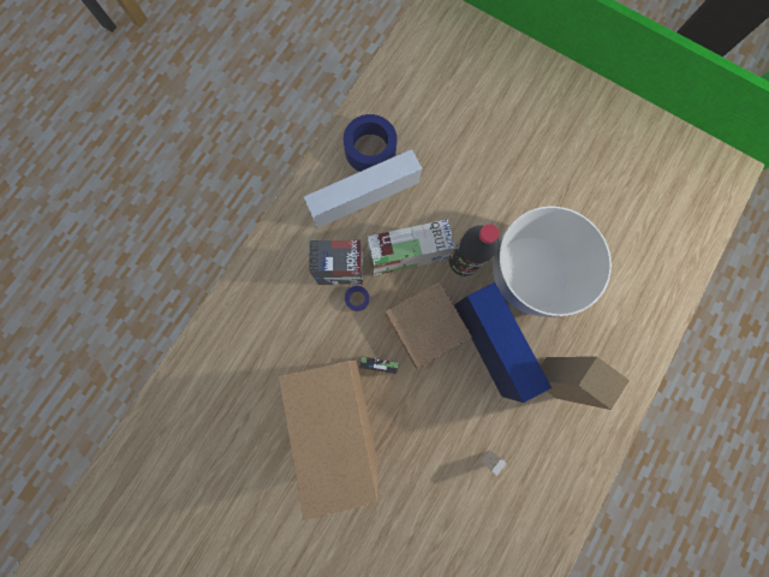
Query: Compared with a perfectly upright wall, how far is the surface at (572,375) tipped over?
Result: 0 deg
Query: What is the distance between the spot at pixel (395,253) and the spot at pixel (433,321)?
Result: 16 cm
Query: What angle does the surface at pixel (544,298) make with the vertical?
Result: 89 deg
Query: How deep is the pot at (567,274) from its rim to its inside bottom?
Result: 12 cm
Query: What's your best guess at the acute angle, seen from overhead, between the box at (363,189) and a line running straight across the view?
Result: 26 deg
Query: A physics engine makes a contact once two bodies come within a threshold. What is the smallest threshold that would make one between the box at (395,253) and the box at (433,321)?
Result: 5 cm
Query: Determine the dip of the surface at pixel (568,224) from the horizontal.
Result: 84 deg
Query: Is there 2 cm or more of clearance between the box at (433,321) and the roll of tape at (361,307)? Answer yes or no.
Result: yes
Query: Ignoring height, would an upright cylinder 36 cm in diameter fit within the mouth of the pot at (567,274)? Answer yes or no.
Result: no
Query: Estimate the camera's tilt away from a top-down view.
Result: 10 deg
